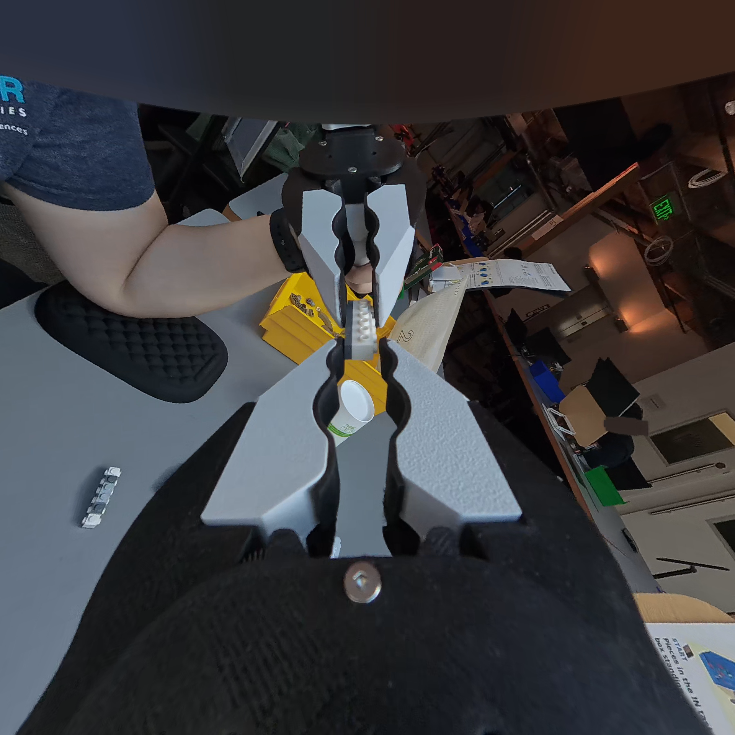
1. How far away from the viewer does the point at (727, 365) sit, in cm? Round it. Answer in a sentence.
From the lens, the point at (727, 365) is about 386 cm away.
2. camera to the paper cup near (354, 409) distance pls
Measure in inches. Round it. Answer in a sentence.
The paper cup near (354, 409) is at a depth of 15 in.
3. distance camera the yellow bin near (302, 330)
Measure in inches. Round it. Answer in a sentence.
The camera sees the yellow bin near (302, 330) at a depth of 19 in.
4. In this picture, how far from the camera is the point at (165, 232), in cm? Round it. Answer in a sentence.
The range from the camera to the point at (165, 232) is 33 cm.
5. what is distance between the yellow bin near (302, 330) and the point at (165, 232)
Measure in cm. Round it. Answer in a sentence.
A string stretched from the yellow bin near (302, 330) to the point at (165, 232) would measure 21 cm.
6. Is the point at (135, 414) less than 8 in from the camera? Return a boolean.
false
